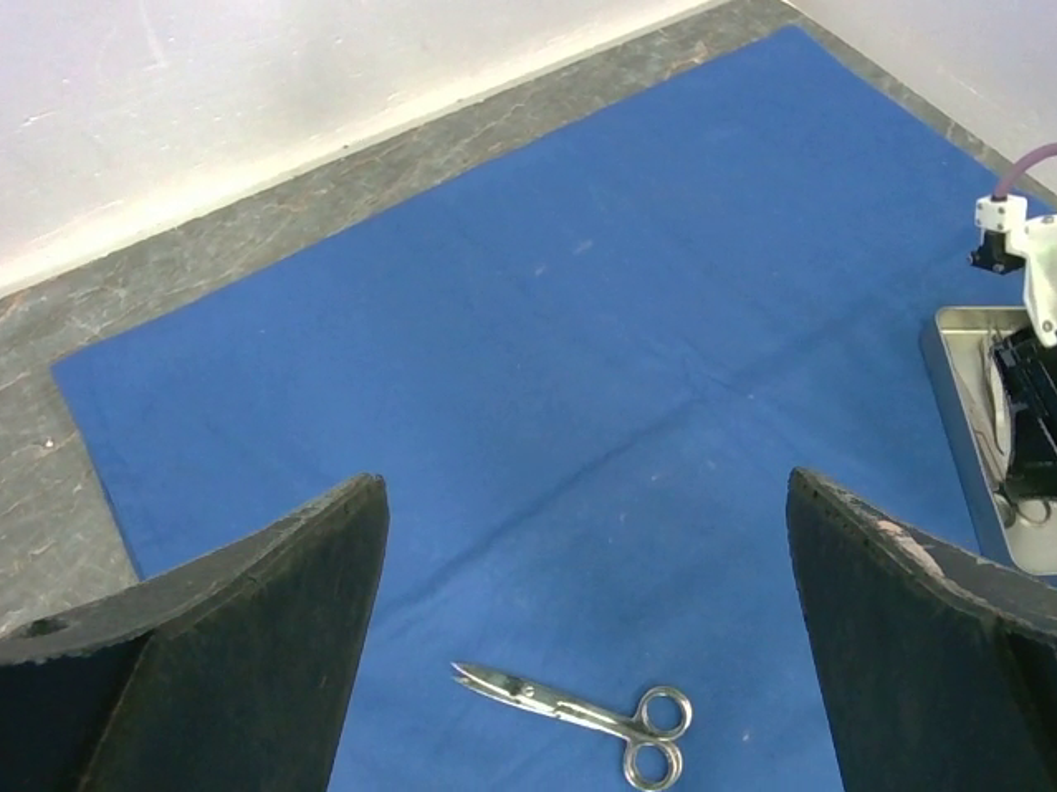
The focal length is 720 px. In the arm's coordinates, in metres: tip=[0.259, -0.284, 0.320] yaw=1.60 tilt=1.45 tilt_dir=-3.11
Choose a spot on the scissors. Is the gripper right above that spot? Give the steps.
Scissors: pixel (497, 685)
Spot straight below the gripper: (580, 718)
Offset right in the image: about -0.048 m
Offset up in the image: about 0.017 m
Image right, in the arm's axes = (cos(yaw), sin(yaw)) = (cos(1.60), sin(1.60)) = (-0.029, 1.000)
Image up, in the arm's axes = (-sin(yaw), cos(yaw)) = (-1.000, -0.029)
Move = offset right * image right + offset up * image up = -0.048 * (-0.029, 1.000) + 0.017 * (-1.000, -0.029) = (-0.016, -0.048) m
Target = tip + move = (0.259, -0.284) + (-0.016, -0.048) = (0.243, -0.332) m
Length of the move = sqrt((-0.016)^2 + (-0.048)^2) = 0.051 m
Lined up (within 0.02 m)? 0.051 >= 0.02, so no
